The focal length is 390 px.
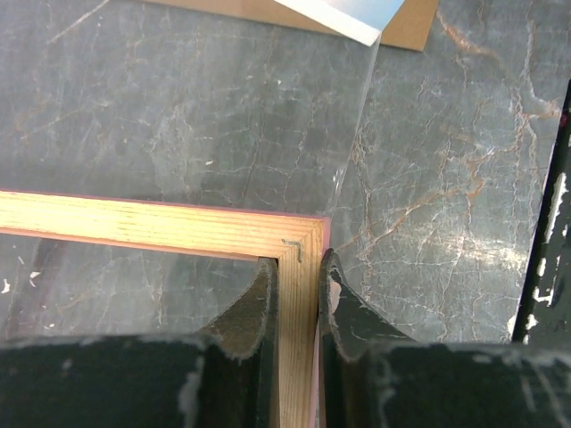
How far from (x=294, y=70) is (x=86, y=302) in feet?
0.748

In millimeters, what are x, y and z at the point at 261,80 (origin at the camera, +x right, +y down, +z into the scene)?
(-17, -100, 292)

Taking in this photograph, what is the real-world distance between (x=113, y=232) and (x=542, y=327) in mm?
234

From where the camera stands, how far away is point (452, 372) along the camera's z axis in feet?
0.103

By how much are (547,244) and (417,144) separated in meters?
0.101

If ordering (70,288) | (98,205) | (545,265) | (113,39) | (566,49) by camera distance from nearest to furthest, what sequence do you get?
(98,205), (545,265), (566,49), (70,288), (113,39)

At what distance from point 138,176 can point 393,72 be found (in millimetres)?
203

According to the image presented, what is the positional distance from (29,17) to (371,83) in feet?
1.027

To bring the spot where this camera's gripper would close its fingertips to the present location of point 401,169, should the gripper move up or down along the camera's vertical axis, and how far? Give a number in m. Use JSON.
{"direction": "up", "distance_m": 0.049}

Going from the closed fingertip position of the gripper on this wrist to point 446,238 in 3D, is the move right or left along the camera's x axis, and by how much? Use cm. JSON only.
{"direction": "right", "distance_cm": 9.6}

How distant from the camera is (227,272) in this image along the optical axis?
267 mm

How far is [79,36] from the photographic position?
0.339 metres

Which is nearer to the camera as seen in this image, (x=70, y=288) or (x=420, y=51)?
(x=420, y=51)

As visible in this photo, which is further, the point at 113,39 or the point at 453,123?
the point at 113,39

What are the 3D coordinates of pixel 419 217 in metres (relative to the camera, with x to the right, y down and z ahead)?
(0.087, 0.002, 0.246)

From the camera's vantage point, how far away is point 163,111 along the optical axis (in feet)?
1.000

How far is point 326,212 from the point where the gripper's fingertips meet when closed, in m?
0.115

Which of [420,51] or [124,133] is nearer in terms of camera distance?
[420,51]

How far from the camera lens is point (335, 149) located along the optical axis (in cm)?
26.8

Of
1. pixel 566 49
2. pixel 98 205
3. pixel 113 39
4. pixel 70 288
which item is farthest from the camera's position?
pixel 113 39

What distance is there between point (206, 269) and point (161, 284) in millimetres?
34

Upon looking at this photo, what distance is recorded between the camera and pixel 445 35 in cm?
26.8

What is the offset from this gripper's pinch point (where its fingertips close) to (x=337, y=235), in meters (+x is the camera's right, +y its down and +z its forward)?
(0.028, -0.005, 0.106)

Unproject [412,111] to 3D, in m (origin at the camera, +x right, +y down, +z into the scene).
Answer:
(0.088, -0.071, 0.262)

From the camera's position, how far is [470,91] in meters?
0.256

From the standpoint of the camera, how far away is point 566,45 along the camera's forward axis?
24.7 centimetres

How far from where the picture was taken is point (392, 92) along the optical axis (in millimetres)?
268
